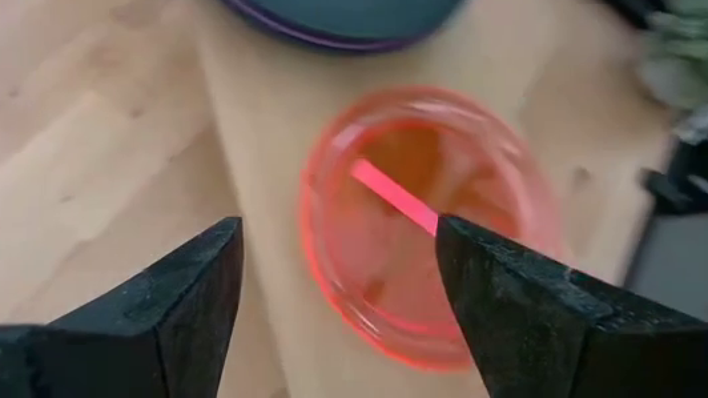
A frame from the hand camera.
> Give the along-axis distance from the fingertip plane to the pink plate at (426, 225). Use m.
0.129 metres
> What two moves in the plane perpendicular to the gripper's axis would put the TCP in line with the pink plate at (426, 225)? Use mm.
62 millimetres right, 66 millimetres down
